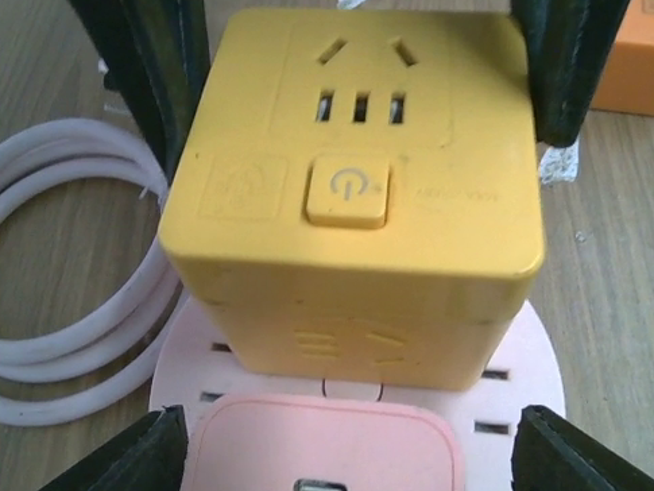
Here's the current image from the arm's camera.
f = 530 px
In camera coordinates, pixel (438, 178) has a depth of 0.08 m.
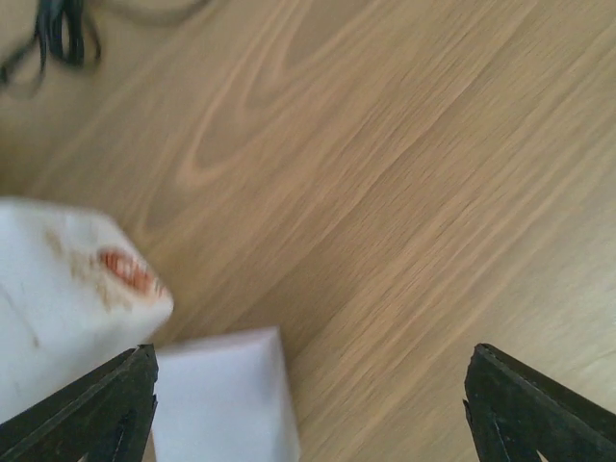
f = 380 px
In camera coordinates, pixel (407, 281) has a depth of 0.15 m.
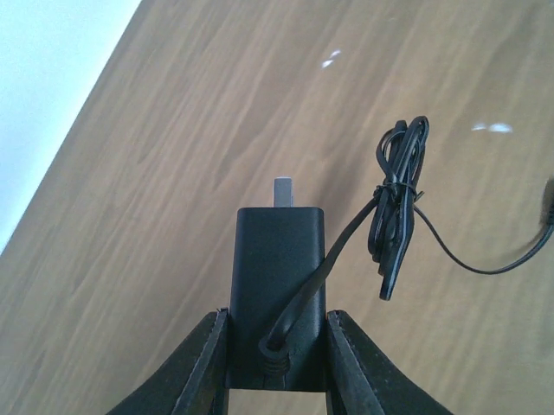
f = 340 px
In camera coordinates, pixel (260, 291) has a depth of 0.09 m.
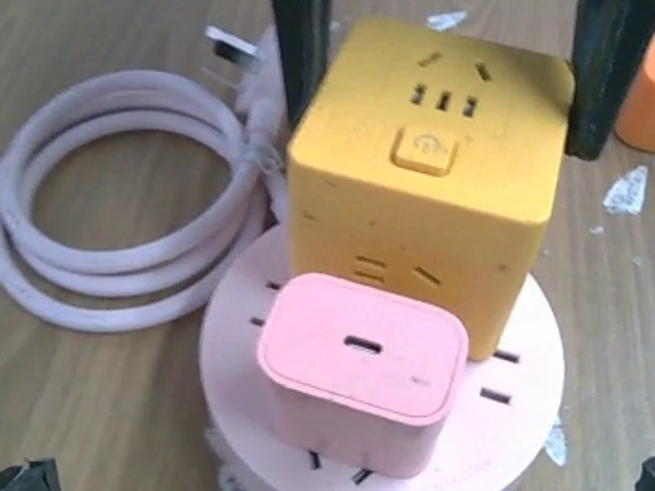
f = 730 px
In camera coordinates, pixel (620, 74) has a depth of 0.16 m.
